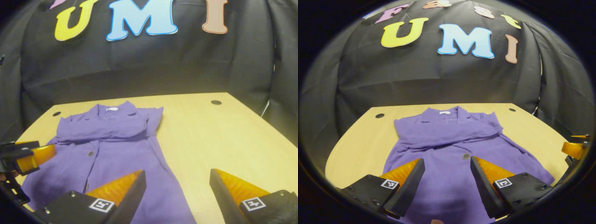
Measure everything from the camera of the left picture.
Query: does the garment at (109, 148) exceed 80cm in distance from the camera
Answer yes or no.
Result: no
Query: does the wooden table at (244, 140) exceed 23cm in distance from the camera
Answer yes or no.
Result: yes
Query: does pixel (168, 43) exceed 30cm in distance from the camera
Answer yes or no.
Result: yes
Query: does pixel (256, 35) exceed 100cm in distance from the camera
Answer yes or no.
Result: no
